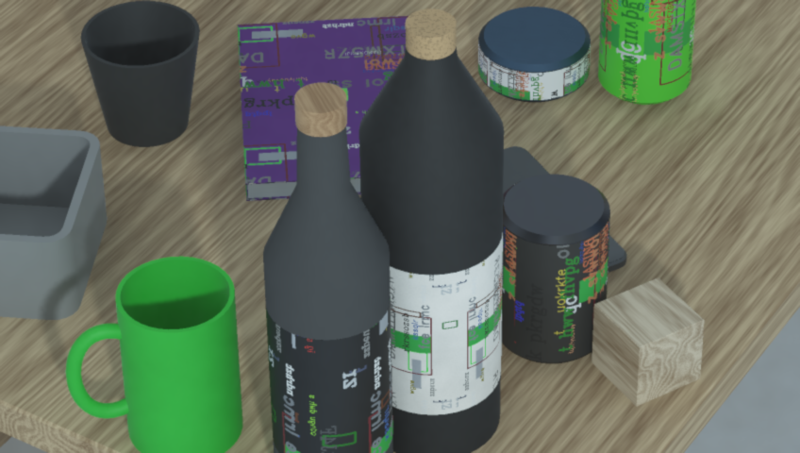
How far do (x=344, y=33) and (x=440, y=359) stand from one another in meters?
0.47

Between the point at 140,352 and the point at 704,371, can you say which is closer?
the point at 140,352

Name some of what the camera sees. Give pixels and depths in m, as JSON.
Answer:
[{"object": "block", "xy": [647, 342], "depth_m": 1.833}, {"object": "can", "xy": [534, 54], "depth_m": 2.118}]

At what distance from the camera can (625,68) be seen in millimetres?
2102

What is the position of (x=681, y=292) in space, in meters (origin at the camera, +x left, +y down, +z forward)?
(-0.195, 0.045, 1.953)

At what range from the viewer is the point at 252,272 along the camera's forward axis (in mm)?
1975

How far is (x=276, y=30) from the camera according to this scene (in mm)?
2180

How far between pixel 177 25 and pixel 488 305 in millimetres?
445

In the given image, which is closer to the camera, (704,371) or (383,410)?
(383,410)

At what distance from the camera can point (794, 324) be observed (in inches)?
121.60

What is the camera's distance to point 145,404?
179.8 cm

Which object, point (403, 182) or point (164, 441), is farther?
point (164, 441)

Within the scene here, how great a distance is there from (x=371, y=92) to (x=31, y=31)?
28.9cm

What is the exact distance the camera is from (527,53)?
2119 millimetres

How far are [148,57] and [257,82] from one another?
0.08m

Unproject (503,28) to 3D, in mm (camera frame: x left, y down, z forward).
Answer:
(-78, -150, 2145)

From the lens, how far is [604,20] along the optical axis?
2.10 m

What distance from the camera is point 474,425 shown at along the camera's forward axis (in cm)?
181.5
